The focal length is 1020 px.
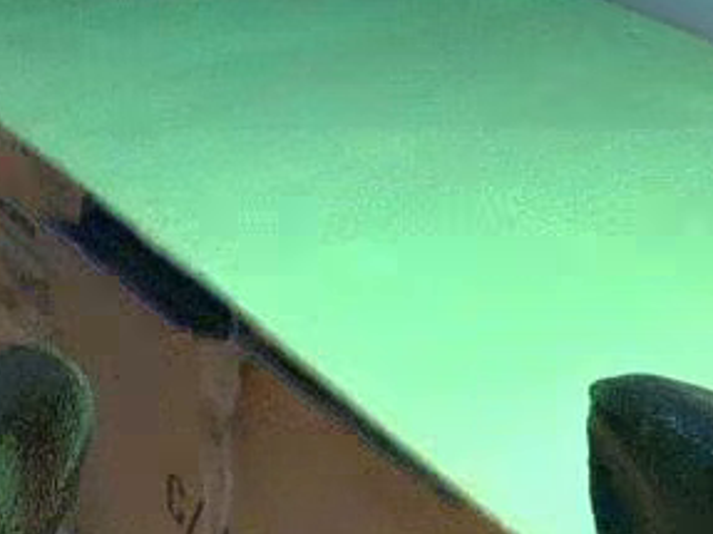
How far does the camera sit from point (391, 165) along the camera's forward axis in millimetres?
508

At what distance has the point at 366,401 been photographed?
35.8 cm

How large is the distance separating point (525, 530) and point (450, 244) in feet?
0.54

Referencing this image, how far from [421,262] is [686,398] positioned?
345mm

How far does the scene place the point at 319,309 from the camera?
0.40 meters

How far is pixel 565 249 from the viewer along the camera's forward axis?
0.46 metres

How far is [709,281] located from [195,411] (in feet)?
1.01

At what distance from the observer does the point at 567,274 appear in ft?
1.46

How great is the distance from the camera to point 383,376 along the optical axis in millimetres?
371

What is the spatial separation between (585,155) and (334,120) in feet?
0.43

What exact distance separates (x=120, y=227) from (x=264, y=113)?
0.401ft

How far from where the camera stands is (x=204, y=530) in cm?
66.4

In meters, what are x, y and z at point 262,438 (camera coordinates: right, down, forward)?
(-0.053, 0.096, 0.558)

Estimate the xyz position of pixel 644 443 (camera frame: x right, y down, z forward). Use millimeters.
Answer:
(26, 16, 94)

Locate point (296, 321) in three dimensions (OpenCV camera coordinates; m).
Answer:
(-0.024, 0.022, 0.391)

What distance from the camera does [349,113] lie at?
55.5 cm

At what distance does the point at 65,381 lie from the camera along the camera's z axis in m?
0.10
